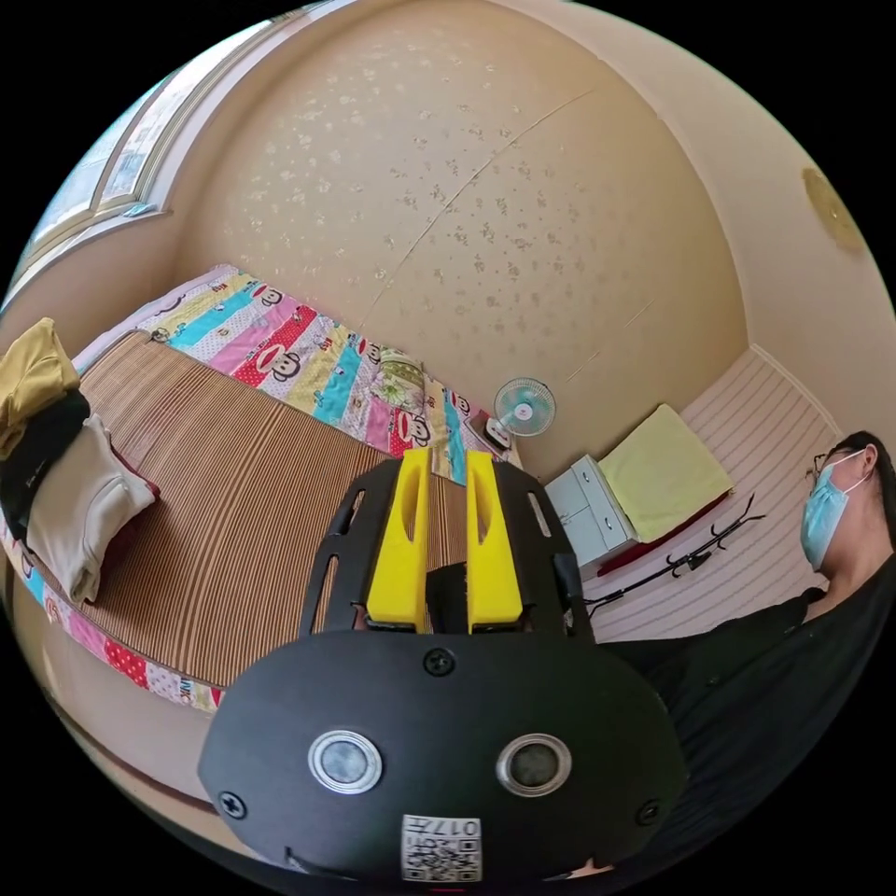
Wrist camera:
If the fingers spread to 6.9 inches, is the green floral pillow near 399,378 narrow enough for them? no
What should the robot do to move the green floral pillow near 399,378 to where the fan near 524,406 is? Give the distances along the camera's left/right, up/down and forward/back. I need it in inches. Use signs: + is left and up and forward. (-30.3, -4.7, +8.4)
